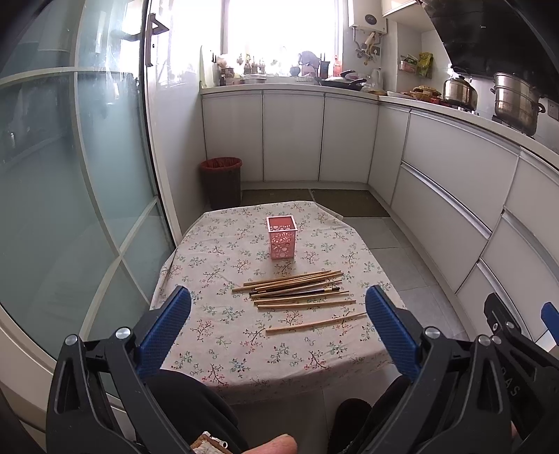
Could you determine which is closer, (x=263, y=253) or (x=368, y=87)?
(x=263, y=253)

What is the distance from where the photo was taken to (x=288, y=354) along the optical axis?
38.4 centimetres

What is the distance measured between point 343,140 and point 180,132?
106.4 cm

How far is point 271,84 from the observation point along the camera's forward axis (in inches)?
44.50

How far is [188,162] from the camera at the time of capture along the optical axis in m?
1.08

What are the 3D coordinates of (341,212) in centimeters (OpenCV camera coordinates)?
(40.6, -10.6, 136.8)

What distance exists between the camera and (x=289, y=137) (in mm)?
1364

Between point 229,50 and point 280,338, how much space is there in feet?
7.11

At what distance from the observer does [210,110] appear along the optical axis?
47.80 inches

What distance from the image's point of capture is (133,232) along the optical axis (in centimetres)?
41.7

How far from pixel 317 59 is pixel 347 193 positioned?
1.14 metres

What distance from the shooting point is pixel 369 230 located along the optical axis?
121.0cm

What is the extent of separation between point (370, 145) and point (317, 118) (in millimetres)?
450

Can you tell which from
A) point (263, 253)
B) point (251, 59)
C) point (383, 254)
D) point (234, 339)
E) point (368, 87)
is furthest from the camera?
point (251, 59)

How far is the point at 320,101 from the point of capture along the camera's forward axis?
3.999ft

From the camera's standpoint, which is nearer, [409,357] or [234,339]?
[409,357]

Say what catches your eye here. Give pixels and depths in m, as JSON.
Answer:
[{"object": "floral-cloth table", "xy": [224, 335], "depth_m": 0.417}]

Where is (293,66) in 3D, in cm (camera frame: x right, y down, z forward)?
(12.5, -145.3, 152.5)
